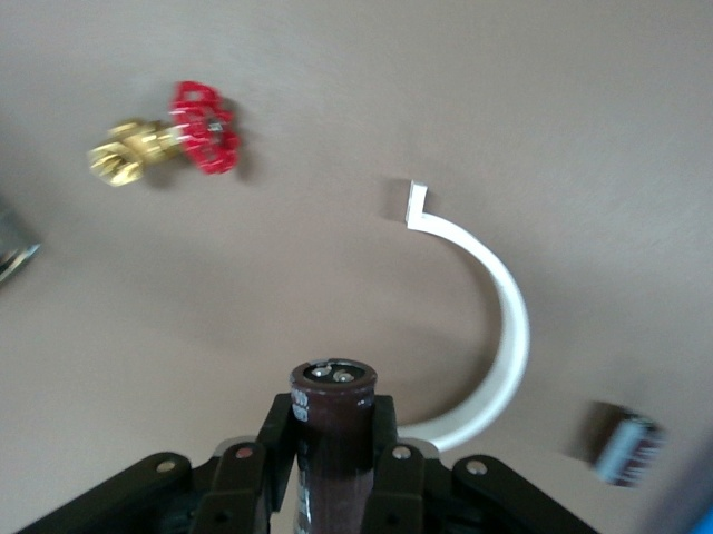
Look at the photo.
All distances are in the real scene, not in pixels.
dist point (334, 294) to point (332, 247):
1.3 inches
red-handled brass valve visible:
YES
the white curved bracket near (515, 334) depth beyond point (320, 510):
5.0 inches
